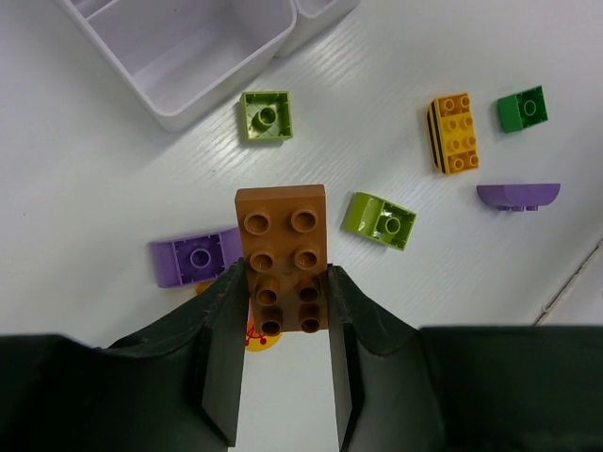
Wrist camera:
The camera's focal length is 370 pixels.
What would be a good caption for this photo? A gripper holds a brown toy brick over a pale table scattered with colourful blocks.
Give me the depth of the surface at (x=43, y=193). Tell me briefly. Roughly 23.3 cm from the viewpoint.
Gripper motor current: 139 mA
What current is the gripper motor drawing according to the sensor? 139 mA
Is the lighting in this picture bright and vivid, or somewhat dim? Somewhat dim
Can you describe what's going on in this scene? A dark gripper is holding a brown toy brick with two rows of studs above a pale surface. Green, purple and yellow toy bricks are scattered around it, and white containers are partly visible at the top.
